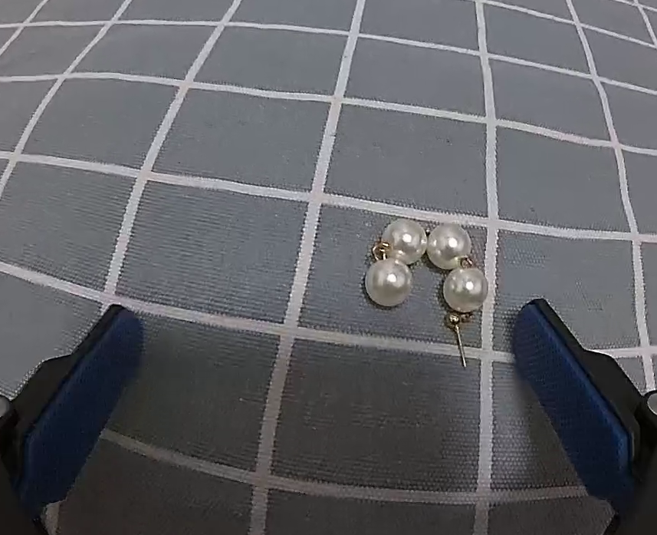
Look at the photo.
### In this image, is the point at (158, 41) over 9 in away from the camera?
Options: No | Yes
No

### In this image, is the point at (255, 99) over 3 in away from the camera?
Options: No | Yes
Yes

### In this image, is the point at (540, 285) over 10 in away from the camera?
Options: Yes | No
No

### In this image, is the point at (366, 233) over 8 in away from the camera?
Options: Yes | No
No

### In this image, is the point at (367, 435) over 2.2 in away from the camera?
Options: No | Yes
Yes

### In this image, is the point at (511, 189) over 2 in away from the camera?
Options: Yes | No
Yes

